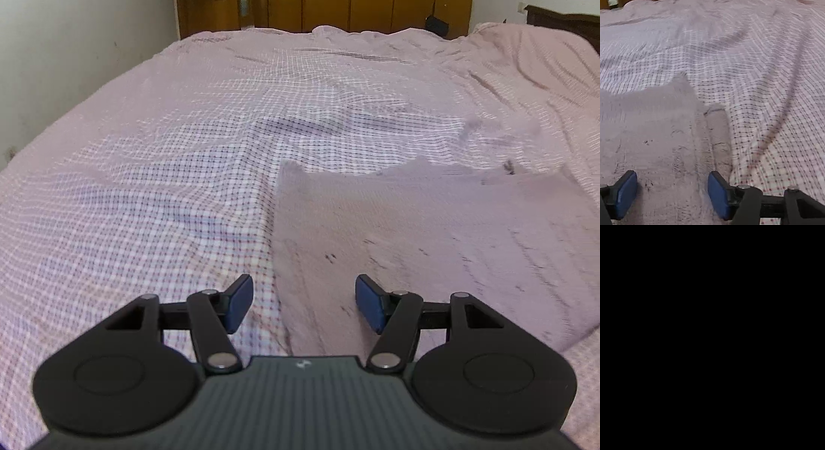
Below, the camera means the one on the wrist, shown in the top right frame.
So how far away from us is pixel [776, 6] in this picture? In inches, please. 24.0
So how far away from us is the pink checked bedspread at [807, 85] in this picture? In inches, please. 12.1
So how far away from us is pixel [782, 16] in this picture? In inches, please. 20.1
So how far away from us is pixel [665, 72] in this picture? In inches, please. 14.2
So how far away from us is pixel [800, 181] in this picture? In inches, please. 7.3
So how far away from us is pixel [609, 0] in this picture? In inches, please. 100.3
